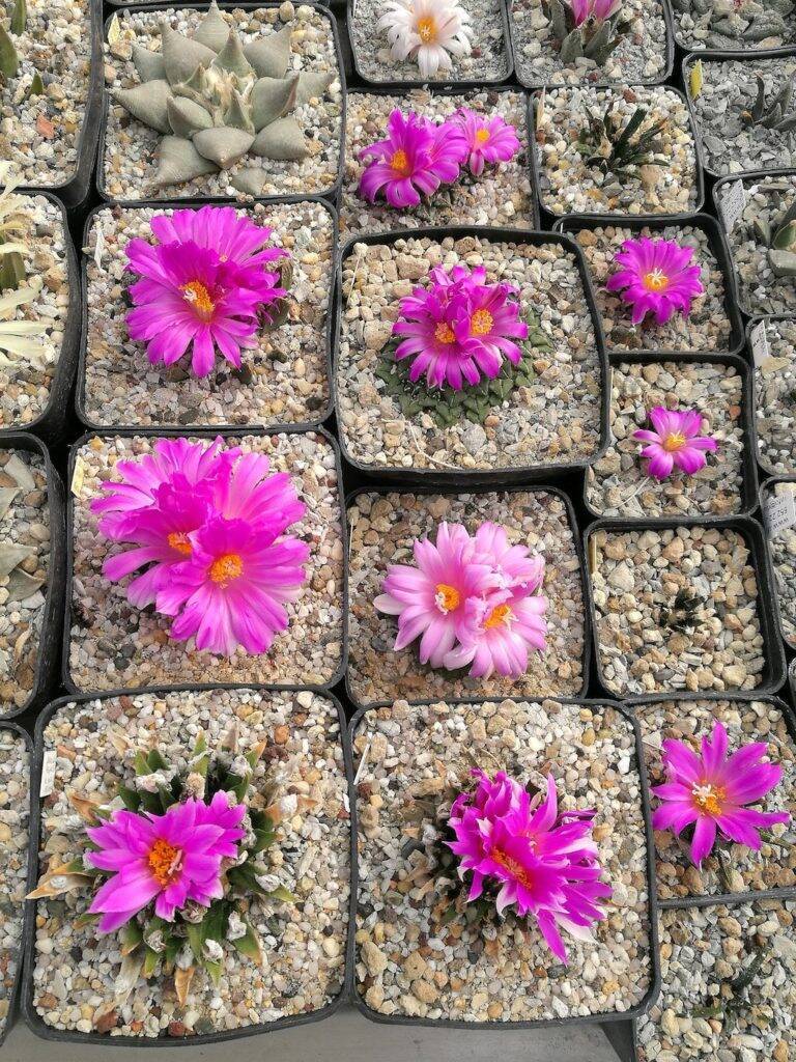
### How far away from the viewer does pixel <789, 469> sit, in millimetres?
Roughly 491 millimetres from the viewpoint.

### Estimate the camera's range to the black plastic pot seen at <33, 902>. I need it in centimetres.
Its depth is about 37.9 centimetres.

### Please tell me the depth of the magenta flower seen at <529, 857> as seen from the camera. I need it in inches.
The depth is 14.6 inches.

